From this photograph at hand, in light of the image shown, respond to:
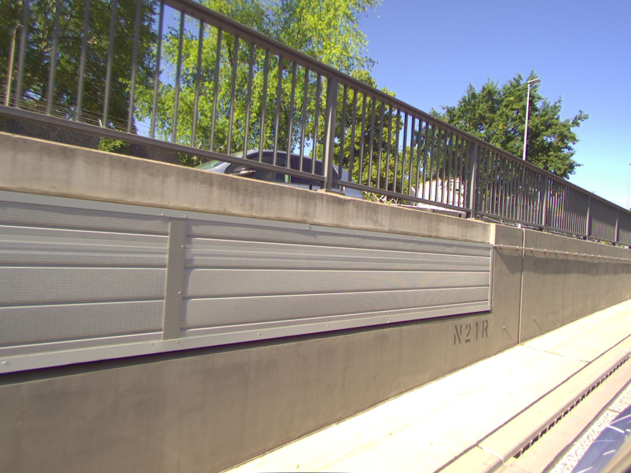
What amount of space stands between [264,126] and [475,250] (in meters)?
2.89

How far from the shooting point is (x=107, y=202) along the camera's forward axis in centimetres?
192

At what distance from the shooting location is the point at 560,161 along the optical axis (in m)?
33.4

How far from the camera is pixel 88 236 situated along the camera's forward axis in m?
1.86

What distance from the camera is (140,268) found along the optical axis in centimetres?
202

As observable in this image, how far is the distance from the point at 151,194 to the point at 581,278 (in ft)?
24.5

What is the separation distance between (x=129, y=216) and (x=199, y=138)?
2.31 ft

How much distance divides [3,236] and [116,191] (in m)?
0.52

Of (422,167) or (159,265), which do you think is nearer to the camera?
(159,265)

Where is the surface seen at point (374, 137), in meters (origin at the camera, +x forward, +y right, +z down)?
(3.59, 0.54, -0.87)

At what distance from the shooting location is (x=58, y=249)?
5.86ft

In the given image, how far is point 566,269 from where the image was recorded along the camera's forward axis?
6.49 metres

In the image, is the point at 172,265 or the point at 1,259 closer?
the point at 1,259

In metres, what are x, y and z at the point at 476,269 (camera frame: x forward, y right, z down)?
(4.52, 1.84, 0.36)

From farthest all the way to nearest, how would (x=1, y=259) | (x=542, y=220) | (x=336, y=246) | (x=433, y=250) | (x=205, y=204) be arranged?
(x=542, y=220) > (x=433, y=250) > (x=336, y=246) > (x=205, y=204) > (x=1, y=259)

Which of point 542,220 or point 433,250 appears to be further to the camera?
point 542,220

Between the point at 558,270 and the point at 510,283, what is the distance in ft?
5.81

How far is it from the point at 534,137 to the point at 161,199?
40.2 metres

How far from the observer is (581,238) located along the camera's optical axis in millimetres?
6955

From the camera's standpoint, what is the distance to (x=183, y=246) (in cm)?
218

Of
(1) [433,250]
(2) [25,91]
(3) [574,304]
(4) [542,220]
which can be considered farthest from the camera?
(3) [574,304]

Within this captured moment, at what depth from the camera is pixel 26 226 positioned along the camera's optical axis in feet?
5.56

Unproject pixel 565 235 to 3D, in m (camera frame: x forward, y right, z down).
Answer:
(6.41, 4.01, -0.02)
